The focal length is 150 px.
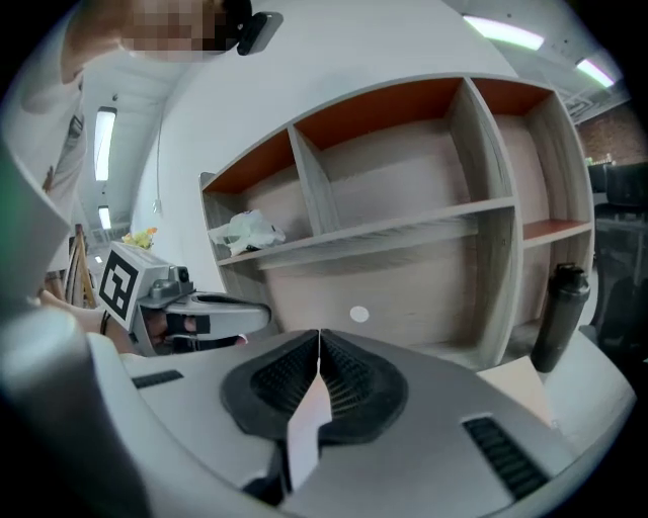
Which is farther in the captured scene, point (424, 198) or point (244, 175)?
point (244, 175)

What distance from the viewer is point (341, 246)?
0.352 meters

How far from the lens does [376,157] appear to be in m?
0.294

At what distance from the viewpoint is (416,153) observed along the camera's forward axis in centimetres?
26.0

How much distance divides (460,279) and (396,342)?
0.754 ft

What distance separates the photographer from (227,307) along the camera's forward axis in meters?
0.140

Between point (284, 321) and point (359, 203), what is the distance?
1.455 feet

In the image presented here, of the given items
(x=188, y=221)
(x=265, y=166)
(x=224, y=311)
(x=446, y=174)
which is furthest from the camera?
(x=188, y=221)

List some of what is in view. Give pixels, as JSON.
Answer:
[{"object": "dark bottle", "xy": [554, 317]}]

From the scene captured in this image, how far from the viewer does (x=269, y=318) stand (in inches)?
6.38

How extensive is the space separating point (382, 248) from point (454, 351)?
1.058ft

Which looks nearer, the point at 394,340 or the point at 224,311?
the point at 224,311

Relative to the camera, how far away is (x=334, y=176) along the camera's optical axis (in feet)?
1.111

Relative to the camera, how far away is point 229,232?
32.9cm

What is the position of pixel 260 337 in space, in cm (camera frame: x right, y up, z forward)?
(-19.9, -25.9, 44.1)

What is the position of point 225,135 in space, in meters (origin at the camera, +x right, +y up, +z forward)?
(-0.383, 0.480, 0.446)

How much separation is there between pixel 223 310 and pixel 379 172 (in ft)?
1.203

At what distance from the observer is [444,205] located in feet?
0.864
